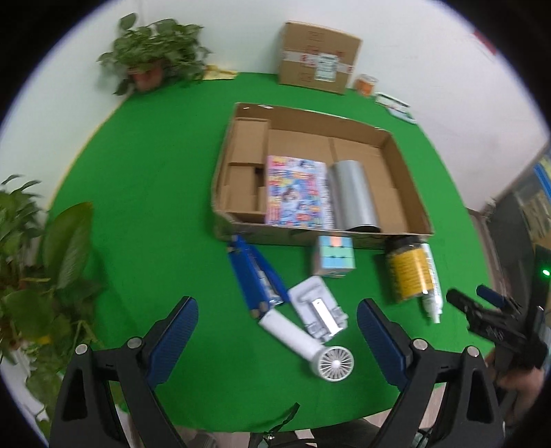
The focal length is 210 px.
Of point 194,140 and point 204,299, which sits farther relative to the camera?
point 194,140

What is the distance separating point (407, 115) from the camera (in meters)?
0.713

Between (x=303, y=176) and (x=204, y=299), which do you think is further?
(x=303, y=176)

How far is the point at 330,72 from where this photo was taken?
603 mm

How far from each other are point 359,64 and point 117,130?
0.950 meters

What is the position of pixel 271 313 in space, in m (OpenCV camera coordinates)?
(-0.005, 0.108, 0.293)

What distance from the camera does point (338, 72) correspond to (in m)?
0.599

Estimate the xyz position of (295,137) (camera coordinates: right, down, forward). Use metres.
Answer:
(0.051, -0.250, 0.488)

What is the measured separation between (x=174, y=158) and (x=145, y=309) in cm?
33.1

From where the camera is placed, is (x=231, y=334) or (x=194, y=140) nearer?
(x=231, y=334)

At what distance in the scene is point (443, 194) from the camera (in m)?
0.508

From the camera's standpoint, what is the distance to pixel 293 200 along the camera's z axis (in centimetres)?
36.0

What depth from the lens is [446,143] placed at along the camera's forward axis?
0.907 meters

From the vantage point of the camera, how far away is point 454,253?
1.356 feet

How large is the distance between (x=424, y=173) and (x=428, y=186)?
0.055 metres

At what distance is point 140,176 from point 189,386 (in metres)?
0.428

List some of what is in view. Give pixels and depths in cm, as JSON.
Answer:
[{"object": "taped carton", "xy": [319, 57], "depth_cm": 54.8}, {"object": "white folding stand", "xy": [319, 308], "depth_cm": 30.2}, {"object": "silver cylinder", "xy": [351, 196], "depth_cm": 33.9}, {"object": "blue stapler", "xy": [257, 276], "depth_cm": 30.1}, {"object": "pastel puzzle cube", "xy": [334, 257], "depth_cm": 30.9}, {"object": "open cardboard tray", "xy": [310, 238], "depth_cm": 33.4}]

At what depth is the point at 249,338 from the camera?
11.45 inches
